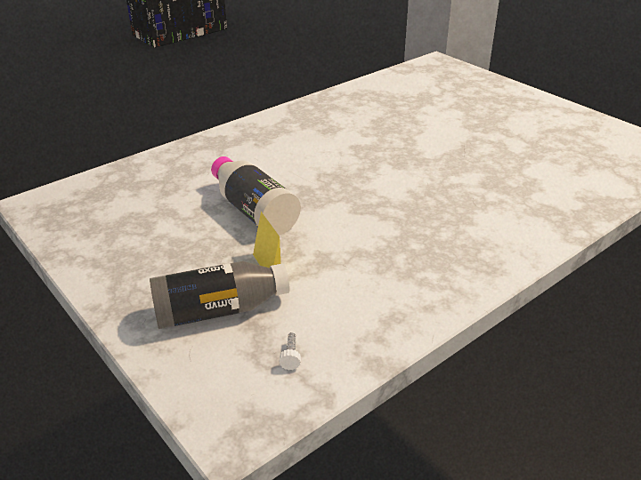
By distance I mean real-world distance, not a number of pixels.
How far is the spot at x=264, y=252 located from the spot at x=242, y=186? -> 9.8 centimeters
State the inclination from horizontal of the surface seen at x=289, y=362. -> 90°
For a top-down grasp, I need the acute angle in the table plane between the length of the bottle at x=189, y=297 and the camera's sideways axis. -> 17°
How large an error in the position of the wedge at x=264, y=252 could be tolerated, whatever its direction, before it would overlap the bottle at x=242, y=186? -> 1.7 centimeters
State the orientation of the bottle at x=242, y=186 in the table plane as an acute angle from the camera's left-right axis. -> 53°
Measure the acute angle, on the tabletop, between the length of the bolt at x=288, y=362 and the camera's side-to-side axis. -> 88°
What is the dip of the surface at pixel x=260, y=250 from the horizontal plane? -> 76°
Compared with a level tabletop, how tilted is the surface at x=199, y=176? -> 0°
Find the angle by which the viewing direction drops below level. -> 36°
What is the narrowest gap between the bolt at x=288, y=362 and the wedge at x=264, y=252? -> 9.3 centimeters
